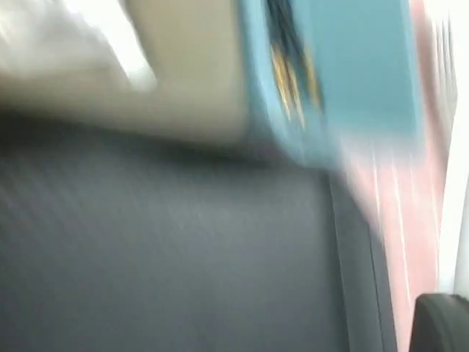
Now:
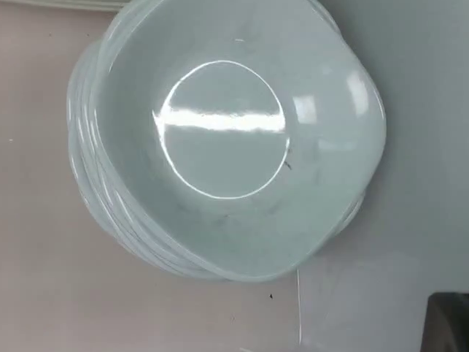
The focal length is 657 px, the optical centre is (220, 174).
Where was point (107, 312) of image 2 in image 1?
out of view
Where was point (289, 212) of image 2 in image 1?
out of view
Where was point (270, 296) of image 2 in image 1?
out of view
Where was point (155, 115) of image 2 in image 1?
out of view
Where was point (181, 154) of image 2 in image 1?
out of view
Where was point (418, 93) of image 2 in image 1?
out of view
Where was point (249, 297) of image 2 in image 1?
out of view
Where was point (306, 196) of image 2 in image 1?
out of view
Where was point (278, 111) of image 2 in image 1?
out of view
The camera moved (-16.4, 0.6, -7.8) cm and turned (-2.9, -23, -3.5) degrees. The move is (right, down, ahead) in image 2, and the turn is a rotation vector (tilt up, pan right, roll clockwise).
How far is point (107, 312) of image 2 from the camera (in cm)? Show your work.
Match in image 1: out of view, so can't triangulate
Depth by eye: about 33.7 cm
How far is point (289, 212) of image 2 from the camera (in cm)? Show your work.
Match in image 1: out of view, so can't triangulate
Depth by eye: about 30.1 cm
